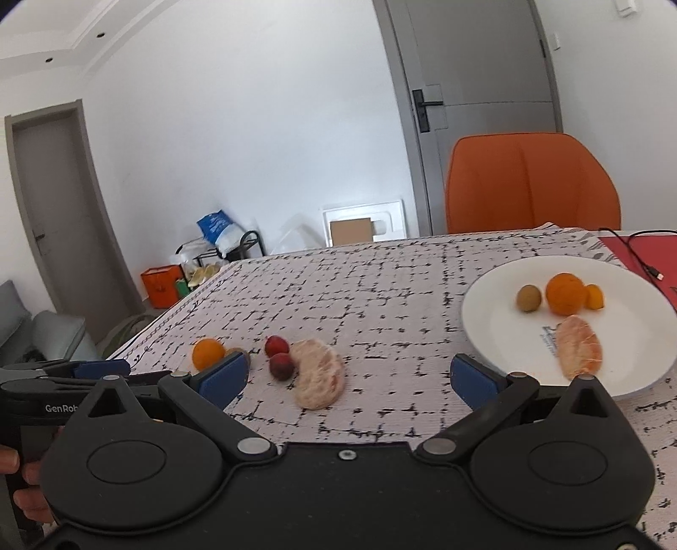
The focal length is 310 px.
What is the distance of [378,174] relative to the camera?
167.0 centimetres

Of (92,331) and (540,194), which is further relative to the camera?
(92,331)

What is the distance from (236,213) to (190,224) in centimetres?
44.4

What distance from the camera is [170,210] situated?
83.36 inches

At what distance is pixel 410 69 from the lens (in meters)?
1.35

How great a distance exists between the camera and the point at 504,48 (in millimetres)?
1157

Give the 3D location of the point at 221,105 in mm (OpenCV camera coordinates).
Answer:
(-803, -1111, 1671)

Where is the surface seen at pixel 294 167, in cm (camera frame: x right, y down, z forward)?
(-31.5, -66.4, 177.3)

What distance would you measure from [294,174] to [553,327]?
5.778ft

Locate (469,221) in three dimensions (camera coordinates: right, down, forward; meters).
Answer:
(0.266, -0.127, 0.650)

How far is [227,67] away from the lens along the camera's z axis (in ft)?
5.06

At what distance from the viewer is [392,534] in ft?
0.12

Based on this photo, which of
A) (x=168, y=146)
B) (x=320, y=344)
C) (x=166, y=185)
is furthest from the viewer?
(x=166, y=185)

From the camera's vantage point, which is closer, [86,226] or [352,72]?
[352,72]

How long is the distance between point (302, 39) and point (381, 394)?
1866 millimetres

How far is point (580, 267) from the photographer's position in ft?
0.87

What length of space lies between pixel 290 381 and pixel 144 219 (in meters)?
2.62

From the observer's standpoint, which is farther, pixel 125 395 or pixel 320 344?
pixel 320 344

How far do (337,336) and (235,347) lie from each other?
0.11 meters

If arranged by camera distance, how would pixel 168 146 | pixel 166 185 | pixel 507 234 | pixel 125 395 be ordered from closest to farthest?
pixel 125 395, pixel 507 234, pixel 168 146, pixel 166 185

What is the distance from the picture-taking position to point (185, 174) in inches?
77.13

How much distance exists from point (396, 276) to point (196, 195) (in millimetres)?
2054

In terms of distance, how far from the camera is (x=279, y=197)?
188.1 centimetres
